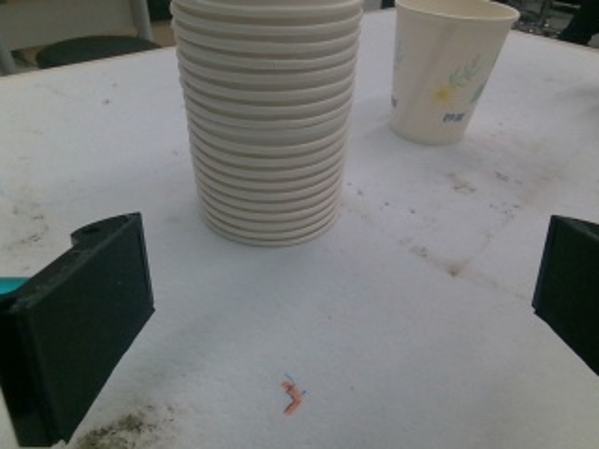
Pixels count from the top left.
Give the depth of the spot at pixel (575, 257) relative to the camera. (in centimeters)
Approximately 8.6 centimeters.
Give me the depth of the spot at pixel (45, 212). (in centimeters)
Approximately 20.0 centimeters.
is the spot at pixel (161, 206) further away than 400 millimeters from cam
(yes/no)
No.
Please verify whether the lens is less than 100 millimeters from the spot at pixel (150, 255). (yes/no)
No.
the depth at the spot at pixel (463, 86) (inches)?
Approximately 9.7 inches.
